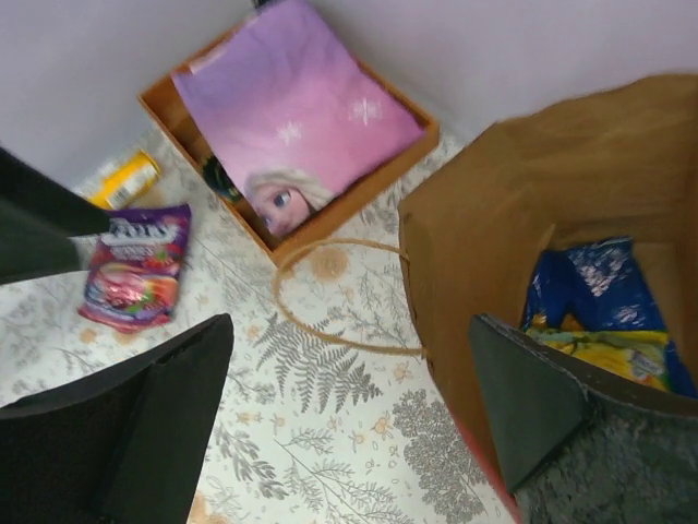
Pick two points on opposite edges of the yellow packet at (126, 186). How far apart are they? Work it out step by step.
Physical size ≈ 4.9 cm
Opposite edges: (114, 172), (136, 198)
Size in pixels = √((136 - 114)² + (198 - 172)²) = 34 px
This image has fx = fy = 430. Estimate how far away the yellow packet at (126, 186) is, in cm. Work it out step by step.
Distance = focal length · physical size / size in pixels = 430 · 4.9 / 34 = 62.0 cm
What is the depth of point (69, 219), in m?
0.264
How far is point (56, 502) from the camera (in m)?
0.065
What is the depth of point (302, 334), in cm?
49.6
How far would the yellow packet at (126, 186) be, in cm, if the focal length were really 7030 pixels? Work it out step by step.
Distance = focal length · physical size / size in pixels = 7030 · 4.9 / 34 = 1013.1 cm
